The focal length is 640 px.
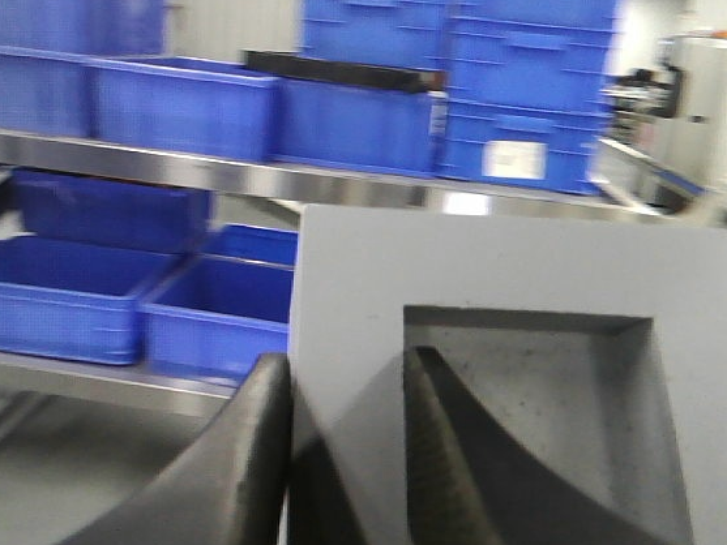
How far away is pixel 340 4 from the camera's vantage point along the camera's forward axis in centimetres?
125.4

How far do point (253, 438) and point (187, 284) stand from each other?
5.134ft

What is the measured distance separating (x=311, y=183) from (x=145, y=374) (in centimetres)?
58.7

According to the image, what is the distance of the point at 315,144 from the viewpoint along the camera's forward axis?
132.6 cm

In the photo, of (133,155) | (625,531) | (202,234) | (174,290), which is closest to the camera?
(625,531)

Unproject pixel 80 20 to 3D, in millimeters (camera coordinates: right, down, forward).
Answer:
(-569, -508, 1267)

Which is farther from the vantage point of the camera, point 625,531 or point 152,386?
point 152,386

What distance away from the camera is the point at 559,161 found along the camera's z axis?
1.286 metres

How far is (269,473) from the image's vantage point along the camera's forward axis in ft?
0.295

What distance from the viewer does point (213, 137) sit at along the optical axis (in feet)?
4.098

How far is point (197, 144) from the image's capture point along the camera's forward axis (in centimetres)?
125.8

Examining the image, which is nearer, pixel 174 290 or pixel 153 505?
pixel 153 505

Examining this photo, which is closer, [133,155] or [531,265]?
[531,265]

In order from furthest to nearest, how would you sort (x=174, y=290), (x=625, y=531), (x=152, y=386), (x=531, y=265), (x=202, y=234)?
(x=202, y=234) → (x=174, y=290) → (x=152, y=386) → (x=531, y=265) → (x=625, y=531)

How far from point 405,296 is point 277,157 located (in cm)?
124.6

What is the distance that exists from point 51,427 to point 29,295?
628mm

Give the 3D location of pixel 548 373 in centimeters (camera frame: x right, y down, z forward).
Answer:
(3.9, 2.1, 13.8)

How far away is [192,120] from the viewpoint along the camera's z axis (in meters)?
1.242

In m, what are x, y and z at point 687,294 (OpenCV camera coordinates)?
(0.067, 0.004, 0.138)

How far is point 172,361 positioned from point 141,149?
0.471 m

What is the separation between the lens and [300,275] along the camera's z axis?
124 millimetres

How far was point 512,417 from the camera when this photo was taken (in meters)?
0.135

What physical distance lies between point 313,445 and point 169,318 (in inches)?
52.20
